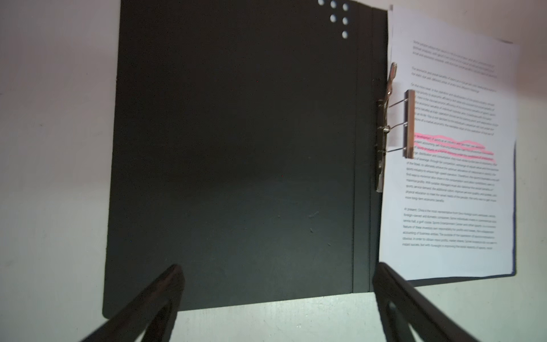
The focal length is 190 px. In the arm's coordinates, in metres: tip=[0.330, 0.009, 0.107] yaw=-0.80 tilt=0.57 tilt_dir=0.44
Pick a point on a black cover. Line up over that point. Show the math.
Black cover: at (244, 196)
Where the gripper would land: (251, 231)
Error right in the image ≈ -0.008 m
Error up in the image ≈ 0.032 m
Image right, in the arm's axes = (cos(yaw), sin(yaw)) = (cos(-0.80), sin(-0.80)) = (0.697, -0.717)
Image up, in the arm's axes = (-sin(yaw), cos(yaw)) = (0.717, 0.697)
Move = error right × image right + error up × image up = -0.008 × (0.697, -0.717) + 0.032 × (0.717, 0.697) = (0.017, 0.028) m
New position = tip + move = (0.330, 0.009) + (0.017, 0.028) = (0.347, 0.037) m
Distance to move = √(0.017² + 0.028²) = 0.033 m
Lined up to begin with (within 0.02 m)? 0.033 ≥ 0.02, so no
